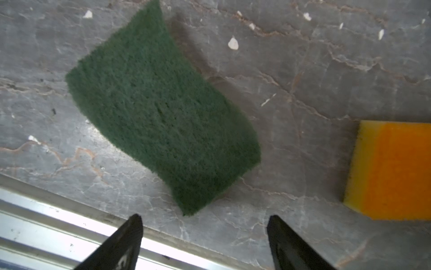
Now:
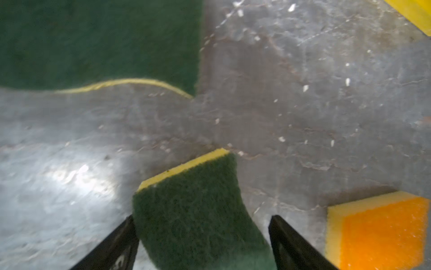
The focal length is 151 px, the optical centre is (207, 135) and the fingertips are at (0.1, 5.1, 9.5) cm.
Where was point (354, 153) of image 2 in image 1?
[414, 56]
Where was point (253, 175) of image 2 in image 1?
[265, 57]
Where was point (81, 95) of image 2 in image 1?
out of view
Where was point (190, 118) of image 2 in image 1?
out of view
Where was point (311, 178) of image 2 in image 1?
[341, 77]
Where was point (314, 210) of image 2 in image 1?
[341, 121]
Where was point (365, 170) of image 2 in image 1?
[426, 84]
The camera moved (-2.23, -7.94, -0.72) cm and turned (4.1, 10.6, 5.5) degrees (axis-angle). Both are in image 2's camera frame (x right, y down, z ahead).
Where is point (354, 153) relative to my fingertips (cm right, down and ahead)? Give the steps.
Match in image 1: (414, 56)
Lens distortion: small
With the camera's turn undone = (414, 56) rotated by (-4.1, -10.6, -5.5) degrees = (339, 68)
Shift in y = 68 - 153 = -85 px
Pixels from centre = 68 - 135 = -67 px
Depth = (focal length * move down - pixels from centre * move ahead) / shift = (151 * (-7.94) - (-67) * (-0.72)) / (-85) = (-1198.94 - 48.24) / (-85) = -1247.18 / (-85) = 14.7 cm
Right of the camera = (x - centre x) * depth / focal length = (354 - 207) * 14.7 / 151 = 14.3 cm
Down from the camera = (y - centre y) * depth / focal length = (153 - 135) * 14.7 / 151 = 1.8 cm
Offset = (right, down, depth) - fingertips = (14.3, 1.8, 14.7) - (0.1, 5.1, 9.5) = (14.2, -3.3, 5.2) cm
Between the fingers? no
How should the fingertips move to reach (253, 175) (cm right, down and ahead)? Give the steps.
Match in image 1: (265, 57)
Lens distortion: small
With the camera's turn undone = (265, 57) rotated by (-4.1, -10.6, -5.5) degrees = (227, 70)
Shift in y = 70 - 175 = -105 px
Pixels from centre = 70 - 135 = -65 px
Depth = (focal length * move down - pixels from centre * move ahead) / shift = (151 * (-7.94) - (-65) * (-0.72)) / (-105) = (-1198.94 - 46.8) / (-105) = -1245.74 / (-105) = 11.9 cm
Right of the camera ~ 3.6 cm
Down from the camera ~ 2.9 cm
Offset = (right, down, depth) - fingertips = (3.6, 2.9, 11.9) - (0.1, 5.1, 9.5) = (3.5, -2.2, 2.4) cm
Between the fingers? no
